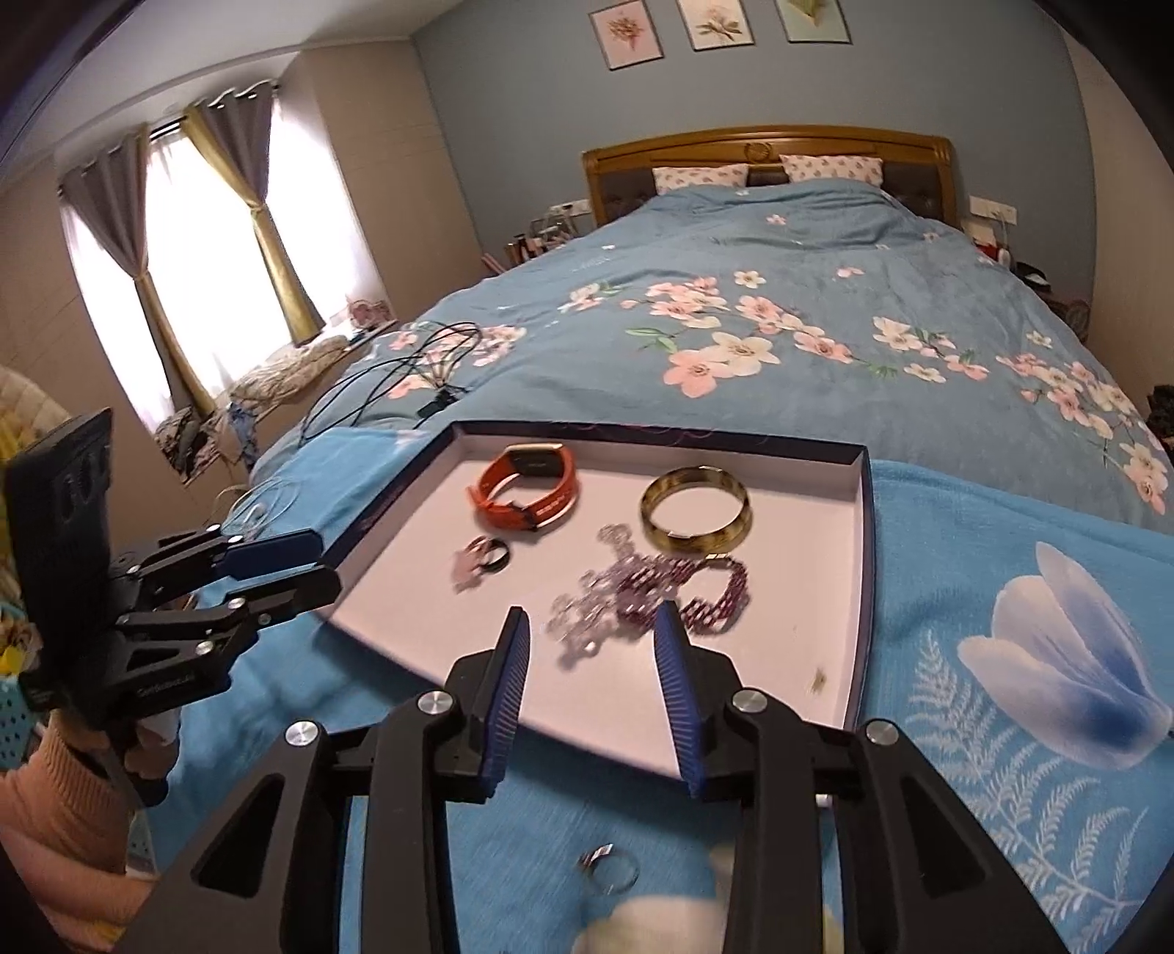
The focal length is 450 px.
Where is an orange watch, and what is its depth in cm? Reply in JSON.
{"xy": [519, 459], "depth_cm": 29.9}
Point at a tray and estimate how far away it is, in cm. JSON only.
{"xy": [800, 637], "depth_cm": 17.6}
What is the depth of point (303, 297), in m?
1.916
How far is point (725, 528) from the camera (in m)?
0.221
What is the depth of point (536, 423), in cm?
30.9
